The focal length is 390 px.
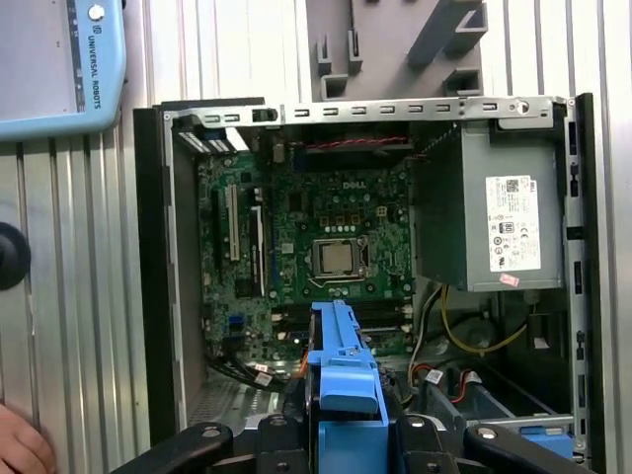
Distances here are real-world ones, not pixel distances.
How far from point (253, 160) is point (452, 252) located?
243 millimetres

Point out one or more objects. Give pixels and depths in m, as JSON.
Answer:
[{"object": "teach pendant", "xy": [58, 59], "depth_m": 0.428}, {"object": "disk", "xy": [342, 360], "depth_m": 0.143}]

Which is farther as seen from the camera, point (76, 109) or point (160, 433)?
point (76, 109)

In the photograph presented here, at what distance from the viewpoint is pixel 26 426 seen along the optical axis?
17.78 inches

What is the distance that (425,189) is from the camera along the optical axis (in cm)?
42.4

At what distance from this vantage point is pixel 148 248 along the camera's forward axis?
0.969 feet

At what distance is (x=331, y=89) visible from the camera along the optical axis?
17.43 inches

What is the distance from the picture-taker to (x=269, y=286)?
452 millimetres

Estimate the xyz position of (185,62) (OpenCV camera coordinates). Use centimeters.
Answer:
(-15.7, -21.4, 46.3)

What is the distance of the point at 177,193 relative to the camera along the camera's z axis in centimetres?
31.8

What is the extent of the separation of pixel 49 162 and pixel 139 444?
14.04 inches

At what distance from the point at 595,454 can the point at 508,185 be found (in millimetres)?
230

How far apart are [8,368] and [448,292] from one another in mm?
536

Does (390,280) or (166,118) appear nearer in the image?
(166,118)

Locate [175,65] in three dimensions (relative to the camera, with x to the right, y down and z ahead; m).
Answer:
(-0.168, -0.210, 0.463)

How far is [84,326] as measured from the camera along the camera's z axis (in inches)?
18.31

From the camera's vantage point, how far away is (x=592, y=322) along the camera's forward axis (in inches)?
11.97

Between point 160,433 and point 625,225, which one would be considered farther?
point 625,225
